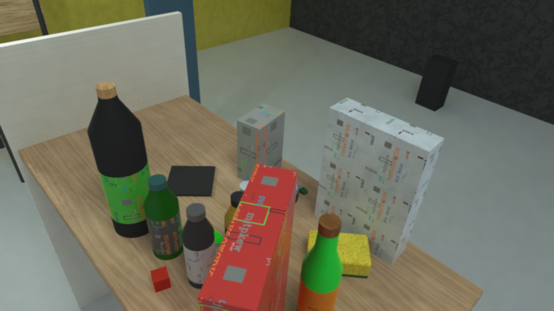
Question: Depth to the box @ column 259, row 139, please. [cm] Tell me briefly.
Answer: Depth: 84.3 cm.

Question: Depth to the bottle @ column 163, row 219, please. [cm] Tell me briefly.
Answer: The depth is 67.7 cm.

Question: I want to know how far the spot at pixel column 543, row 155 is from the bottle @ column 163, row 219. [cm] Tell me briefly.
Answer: About 244.2 cm, straight-line.

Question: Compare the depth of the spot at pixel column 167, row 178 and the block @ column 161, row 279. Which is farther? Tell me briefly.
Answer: The spot at pixel column 167, row 178, I'd say.

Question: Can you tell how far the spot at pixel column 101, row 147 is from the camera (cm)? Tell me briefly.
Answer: The camera is 65.1 cm from the spot at pixel column 101, row 147.

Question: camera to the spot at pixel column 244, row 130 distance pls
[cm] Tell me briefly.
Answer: Looks like 85.4 cm.

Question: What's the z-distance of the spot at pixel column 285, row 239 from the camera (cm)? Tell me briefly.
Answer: Somewhere near 48.4 cm.

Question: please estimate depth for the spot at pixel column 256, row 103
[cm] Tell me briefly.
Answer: It's 268.5 cm away.

